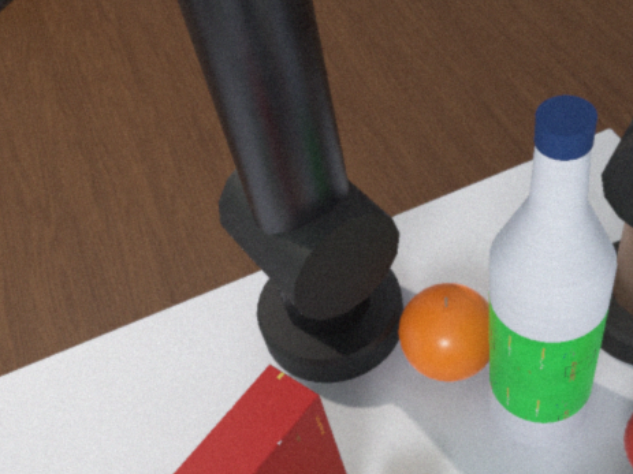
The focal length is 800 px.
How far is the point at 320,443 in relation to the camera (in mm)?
488

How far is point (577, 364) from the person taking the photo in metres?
0.503

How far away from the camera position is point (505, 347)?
0.512 metres

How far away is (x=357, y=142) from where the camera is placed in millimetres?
2001

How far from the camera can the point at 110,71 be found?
92.88 inches

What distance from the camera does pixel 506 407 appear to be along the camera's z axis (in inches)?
22.48
